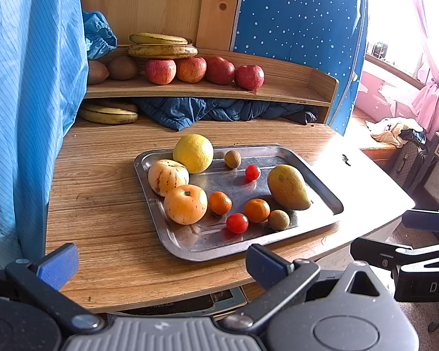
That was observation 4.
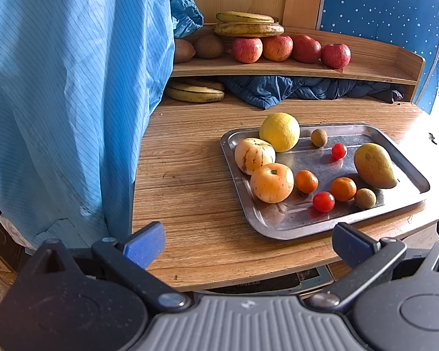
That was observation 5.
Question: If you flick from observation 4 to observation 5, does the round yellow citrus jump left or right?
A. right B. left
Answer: A.

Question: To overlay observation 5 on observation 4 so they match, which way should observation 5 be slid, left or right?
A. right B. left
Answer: B.

